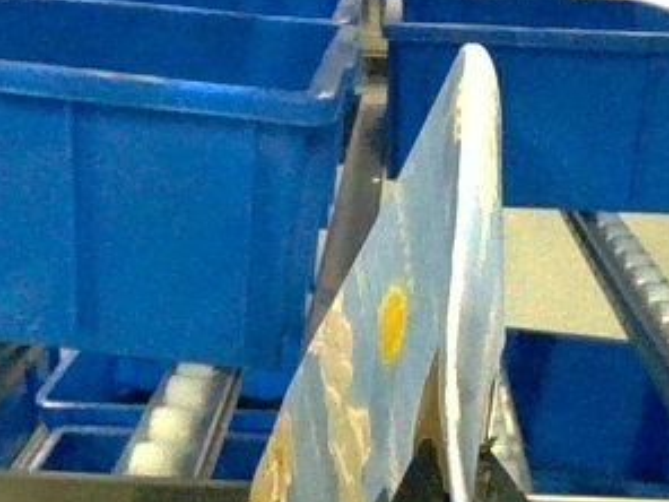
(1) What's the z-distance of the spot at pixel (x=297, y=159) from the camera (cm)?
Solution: The z-distance from the camera to the spot at pixel (x=297, y=159) is 47.6 centimetres.
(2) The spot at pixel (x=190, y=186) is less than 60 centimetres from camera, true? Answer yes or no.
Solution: yes
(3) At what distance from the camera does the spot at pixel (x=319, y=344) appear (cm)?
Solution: Measured from the camera, the spot at pixel (x=319, y=344) is 16.6 centimetres away.
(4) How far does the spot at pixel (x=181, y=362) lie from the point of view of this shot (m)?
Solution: The distance between the lens and the spot at pixel (x=181, y=362) is 0.539 metres.
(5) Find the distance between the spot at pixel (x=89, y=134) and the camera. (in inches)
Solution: In camera coordinates, the spot at pixel (x=89, y=134) has a depth of 18.9 inches.
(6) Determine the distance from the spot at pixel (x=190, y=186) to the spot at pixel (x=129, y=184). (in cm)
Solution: The Euclidean distance from the spot at pixel (x=190, y=186) to the spot at pixel (x=129, y=184) measures 3.3 centimetres.
